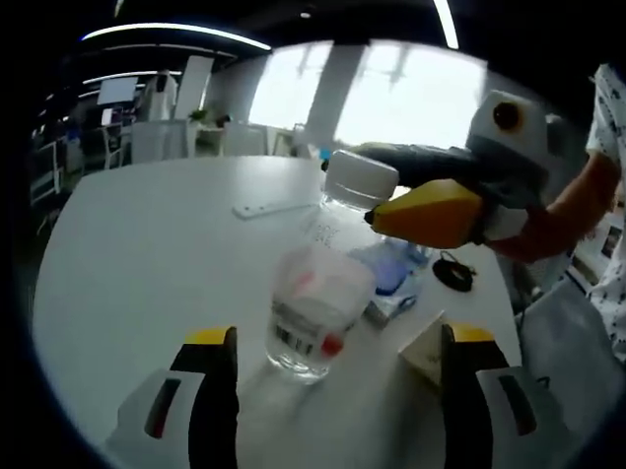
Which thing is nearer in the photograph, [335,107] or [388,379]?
[388,379]

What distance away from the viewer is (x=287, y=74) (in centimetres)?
296.0

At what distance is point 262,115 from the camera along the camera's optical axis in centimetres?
350.0

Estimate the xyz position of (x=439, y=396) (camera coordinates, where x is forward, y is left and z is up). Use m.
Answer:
(0.140, -0.128, -0.173)

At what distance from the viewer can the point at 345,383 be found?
156mm

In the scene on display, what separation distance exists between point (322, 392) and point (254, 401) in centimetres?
6.0

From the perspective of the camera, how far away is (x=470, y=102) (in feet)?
5.08

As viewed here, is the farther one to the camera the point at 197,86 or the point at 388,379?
the point at 197,86

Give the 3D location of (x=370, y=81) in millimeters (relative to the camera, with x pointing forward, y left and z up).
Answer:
(2245, -727, 2134)

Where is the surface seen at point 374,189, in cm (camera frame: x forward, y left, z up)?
(8.2, -2.5, 1.9)

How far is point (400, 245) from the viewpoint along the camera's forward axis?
39.8cm

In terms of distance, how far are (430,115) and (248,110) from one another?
11.167 ft

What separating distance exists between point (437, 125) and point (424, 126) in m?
0.17

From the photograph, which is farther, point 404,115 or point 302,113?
point 302,113

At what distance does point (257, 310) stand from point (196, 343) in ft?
0.45

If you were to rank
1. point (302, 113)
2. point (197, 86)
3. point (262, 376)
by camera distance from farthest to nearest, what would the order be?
point (197, 86), point (302, 113), point (262, 376)

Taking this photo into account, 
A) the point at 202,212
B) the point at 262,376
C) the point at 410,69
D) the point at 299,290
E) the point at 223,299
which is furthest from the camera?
the point at 410,69

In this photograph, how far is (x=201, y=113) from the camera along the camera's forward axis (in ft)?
8.49

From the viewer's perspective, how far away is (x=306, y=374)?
5.16 inches

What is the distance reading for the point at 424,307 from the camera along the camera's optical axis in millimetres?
274

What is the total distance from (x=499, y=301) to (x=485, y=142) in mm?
434

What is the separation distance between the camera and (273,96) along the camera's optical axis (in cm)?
324.8

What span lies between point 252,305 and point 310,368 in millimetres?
117
